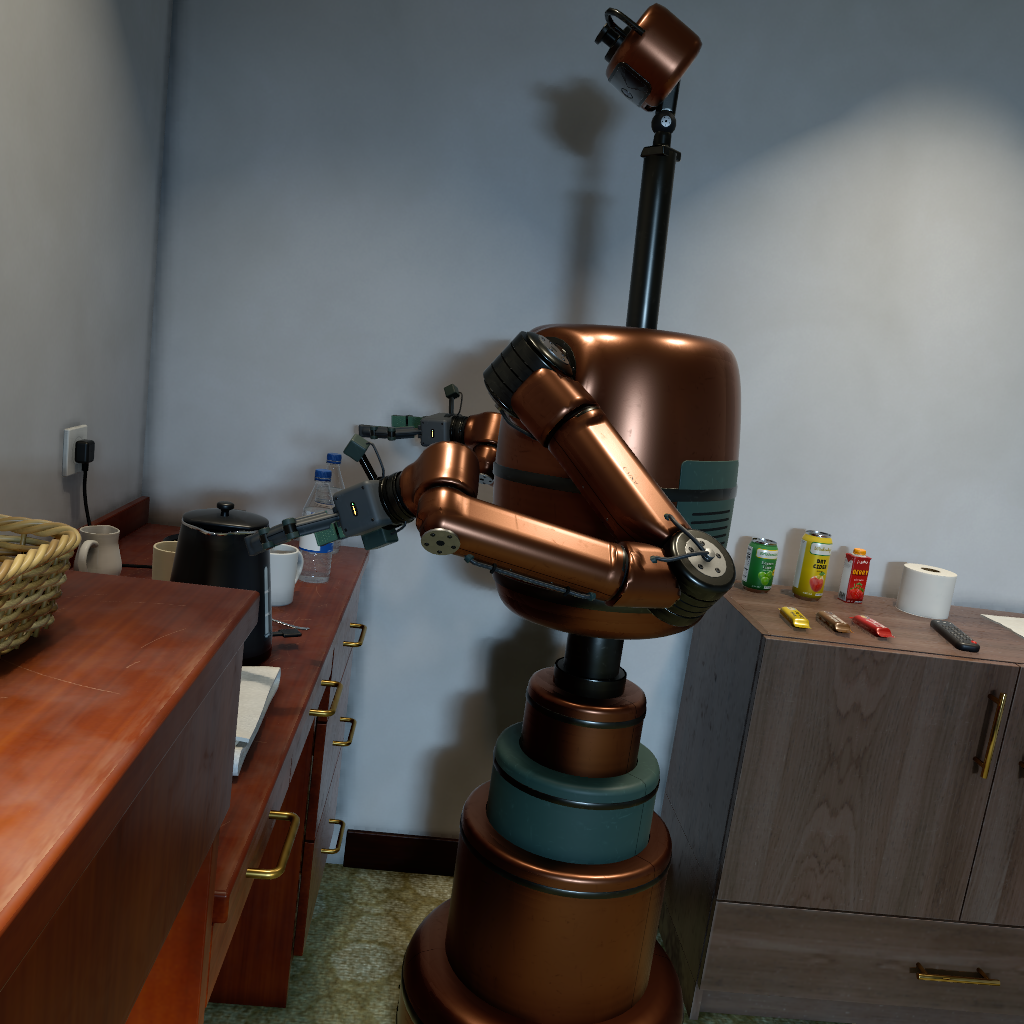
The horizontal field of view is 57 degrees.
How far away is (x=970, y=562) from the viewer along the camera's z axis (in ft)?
7.27

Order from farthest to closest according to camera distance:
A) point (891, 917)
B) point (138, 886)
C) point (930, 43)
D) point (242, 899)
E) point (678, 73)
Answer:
1. point (930, 43)
2. point (891, 917)
3. point (678, 73)
4. point (242, 899)
5. point (138, 886)

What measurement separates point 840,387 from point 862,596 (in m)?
0.47

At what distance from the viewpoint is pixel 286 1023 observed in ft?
5.68

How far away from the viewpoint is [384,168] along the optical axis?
1975 millimetres

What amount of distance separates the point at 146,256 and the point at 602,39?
1.02 m

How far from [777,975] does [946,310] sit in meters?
1.47

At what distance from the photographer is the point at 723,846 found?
1816 mm

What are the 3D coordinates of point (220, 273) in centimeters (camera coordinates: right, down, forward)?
(-62.4, -51.0, 199.5)

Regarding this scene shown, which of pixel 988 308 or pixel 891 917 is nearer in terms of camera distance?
pixel 891 917

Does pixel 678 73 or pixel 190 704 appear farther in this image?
pixel 678 73

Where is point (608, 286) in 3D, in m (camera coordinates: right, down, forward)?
(0.212, -0.495, 2.048)

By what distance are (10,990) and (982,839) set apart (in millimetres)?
1896

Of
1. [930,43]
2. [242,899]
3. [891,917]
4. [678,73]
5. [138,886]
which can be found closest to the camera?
[138,886]

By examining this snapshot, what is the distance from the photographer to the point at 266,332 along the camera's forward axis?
202.3 centimetres

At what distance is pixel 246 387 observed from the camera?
2042mm

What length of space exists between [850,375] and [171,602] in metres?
1.78

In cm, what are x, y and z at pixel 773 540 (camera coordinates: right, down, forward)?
(61.0, 6.7, 217.7)

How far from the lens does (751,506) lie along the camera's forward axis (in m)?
2.16

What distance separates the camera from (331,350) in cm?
203.8

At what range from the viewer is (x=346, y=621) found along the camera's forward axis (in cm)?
185.2

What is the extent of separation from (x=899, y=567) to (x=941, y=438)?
1.033 feet

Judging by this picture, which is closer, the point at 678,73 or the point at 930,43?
the point at 678,73
